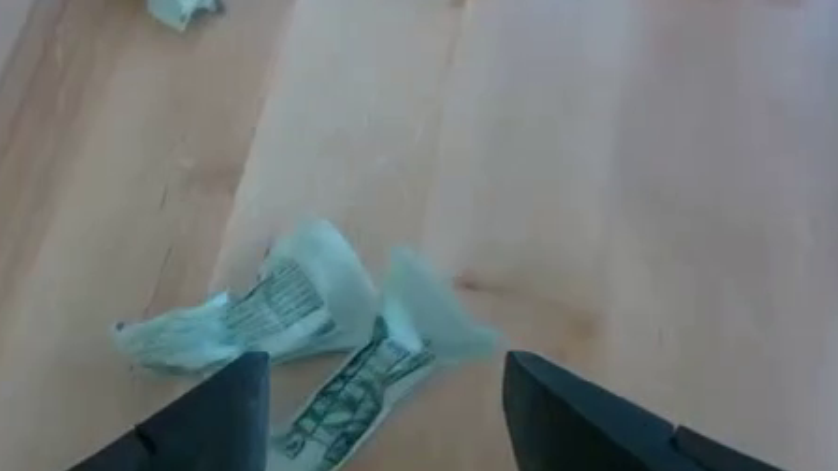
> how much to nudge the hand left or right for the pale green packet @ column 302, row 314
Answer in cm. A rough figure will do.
2 centimeters left, more or less.
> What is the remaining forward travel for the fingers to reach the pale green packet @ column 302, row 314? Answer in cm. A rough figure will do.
About 2 centimeters along the axis.
